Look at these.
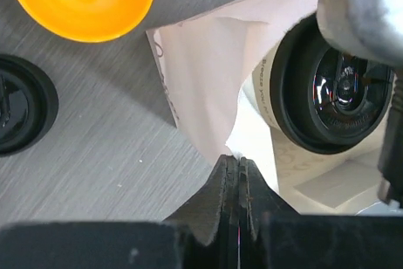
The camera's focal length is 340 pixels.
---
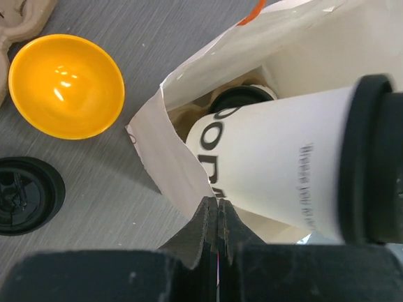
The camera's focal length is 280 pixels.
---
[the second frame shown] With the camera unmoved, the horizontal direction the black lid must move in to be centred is right.
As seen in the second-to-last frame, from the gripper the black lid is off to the left.
